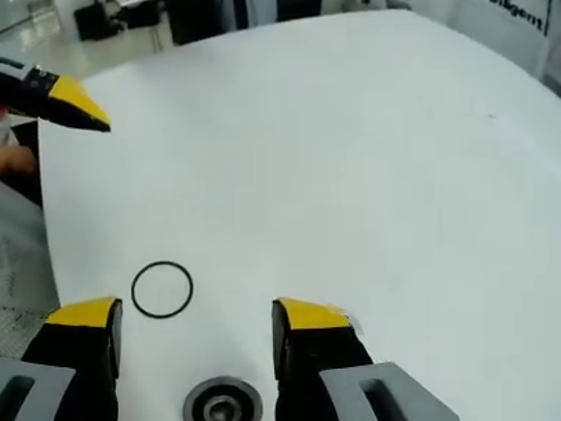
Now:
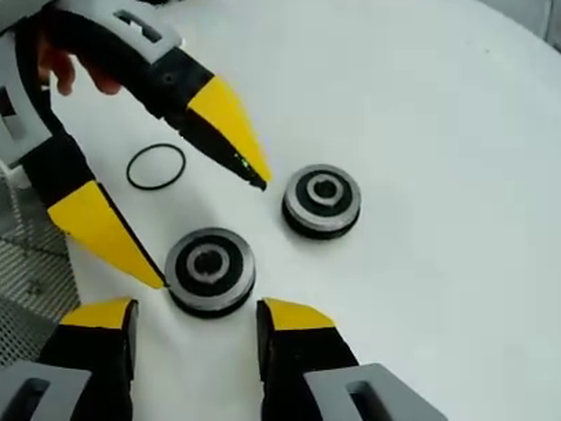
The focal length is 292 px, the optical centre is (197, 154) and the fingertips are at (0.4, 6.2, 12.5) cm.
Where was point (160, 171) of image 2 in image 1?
[167, 297]
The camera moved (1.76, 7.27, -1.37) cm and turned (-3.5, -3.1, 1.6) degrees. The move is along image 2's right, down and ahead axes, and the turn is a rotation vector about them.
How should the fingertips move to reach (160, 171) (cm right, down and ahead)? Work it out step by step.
In image 1: (167, 297)
Lens distortion: too large to triangulate
Depth by eye ≈ 20.0 cm
Right of the camera = (x - centre x) * depth / focal length = (160 - 197) * 20.0 / 292 = -2.5 cm
Down from the camera = (y - centre y) * depth / focal length = (171 - 154) * 20.0 / 292 = 1.2 cm
From the fingertips = (right, down, depth) - fingertips = (-2.5, 1.2, 20.0) - (0.4, 6.2, 12.5) = (-2.9, -5.0, 7.5) cm
Between the fingers? no
